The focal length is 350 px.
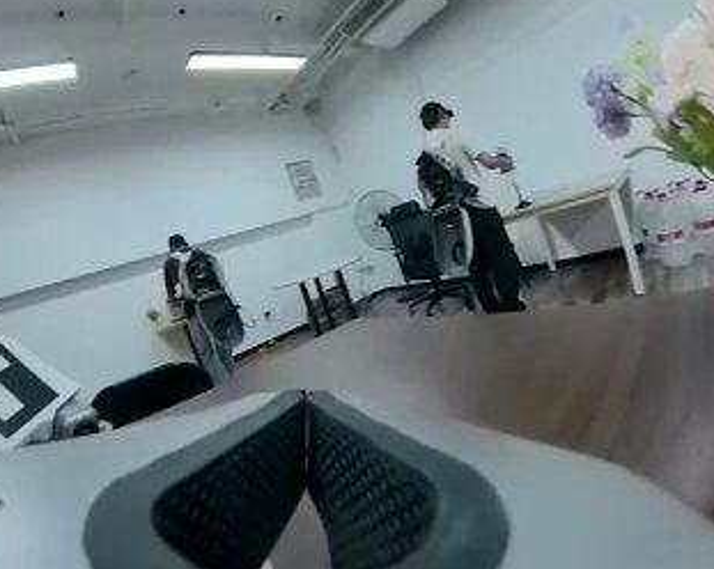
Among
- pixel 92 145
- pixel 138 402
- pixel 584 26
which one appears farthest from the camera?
pixel 92 145

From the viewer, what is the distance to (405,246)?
11.456ft

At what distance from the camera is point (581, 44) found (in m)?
2.15

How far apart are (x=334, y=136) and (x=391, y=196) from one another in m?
1.38

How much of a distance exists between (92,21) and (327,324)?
144.34 inches

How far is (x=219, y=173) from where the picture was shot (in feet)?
12.00

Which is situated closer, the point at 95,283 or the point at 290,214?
the point at 95,283

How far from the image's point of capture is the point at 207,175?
3575mm

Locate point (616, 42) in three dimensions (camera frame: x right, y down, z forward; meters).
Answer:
(2.062, -1.715, 1.958)

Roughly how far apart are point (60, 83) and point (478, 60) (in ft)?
13.06

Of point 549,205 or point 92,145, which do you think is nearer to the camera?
point 549,205

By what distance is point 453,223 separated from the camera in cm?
206.5

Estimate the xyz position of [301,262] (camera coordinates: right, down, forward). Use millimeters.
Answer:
(-686, -261, 4309)

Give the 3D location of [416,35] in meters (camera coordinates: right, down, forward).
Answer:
(0.710, -2.604, 3.100)

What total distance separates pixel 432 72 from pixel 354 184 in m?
1.84

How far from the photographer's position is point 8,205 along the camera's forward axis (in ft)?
7.49

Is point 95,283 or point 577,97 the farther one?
point 95,283

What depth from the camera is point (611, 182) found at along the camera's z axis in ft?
6.14

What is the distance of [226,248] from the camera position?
371.9cm

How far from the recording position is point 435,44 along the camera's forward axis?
3.02 metres

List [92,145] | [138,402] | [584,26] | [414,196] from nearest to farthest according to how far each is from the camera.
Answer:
[138,402]
[584,26]
[92,145]
[414,196]

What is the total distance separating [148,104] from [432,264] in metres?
3.38

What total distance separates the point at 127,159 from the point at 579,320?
3.94 meters
